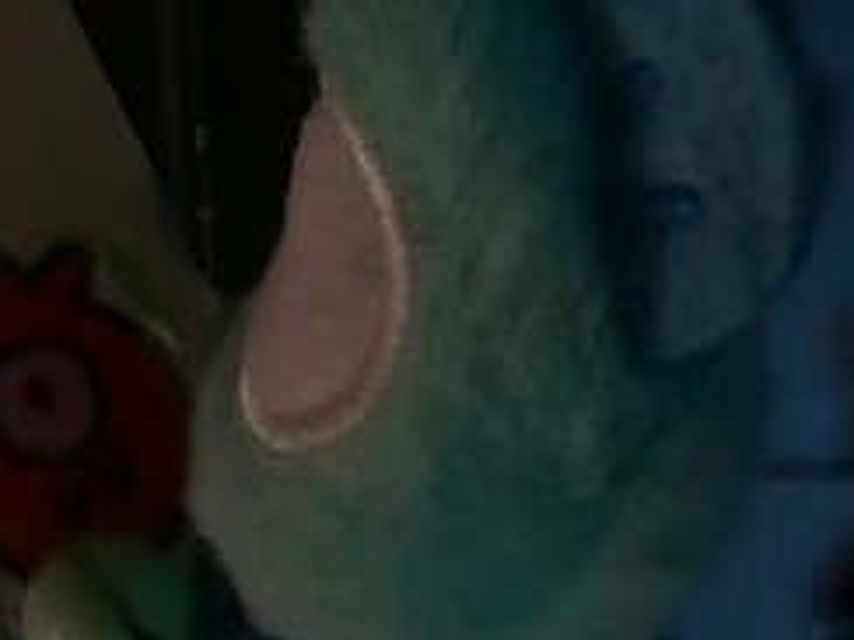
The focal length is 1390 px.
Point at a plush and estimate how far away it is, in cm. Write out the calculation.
Position in the image: (481, 431)
Edge pixels: (321, 89), (803, 223)
Apparent size = √((803 − 321)² + (223 − 89)²) = 500 px
Physical size ≈ 2.3 cm
Distance = focal length × physical size / apparent size = 1390 × 2.3 / 500 = 6.4 cm
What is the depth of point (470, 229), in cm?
6.3
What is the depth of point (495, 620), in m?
0.072
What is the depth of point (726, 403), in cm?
6.7
